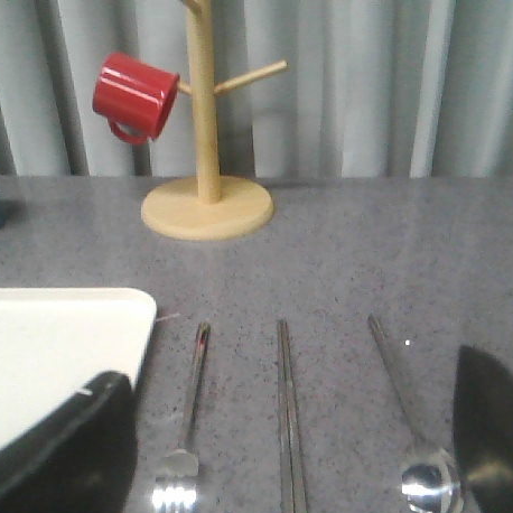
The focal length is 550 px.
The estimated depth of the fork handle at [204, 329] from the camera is 45 centimetres.
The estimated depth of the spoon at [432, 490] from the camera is 33 centimetres.
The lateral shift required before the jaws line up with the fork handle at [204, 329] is 7 centimetres left.
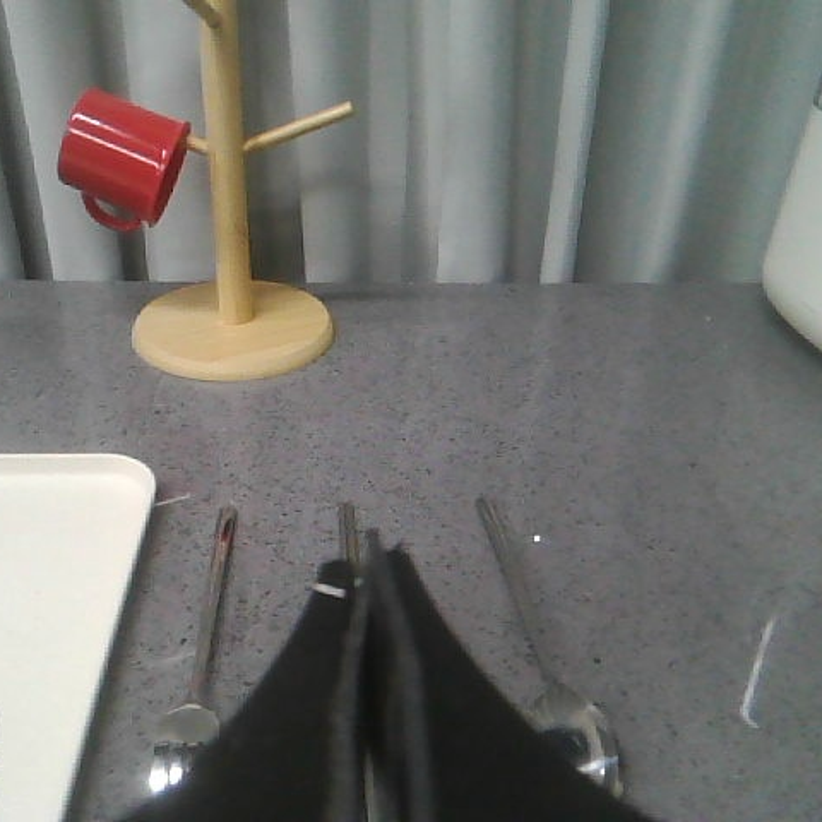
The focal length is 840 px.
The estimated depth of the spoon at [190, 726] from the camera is 34 centimetres.
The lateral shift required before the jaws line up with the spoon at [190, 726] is 7 centimetres left.
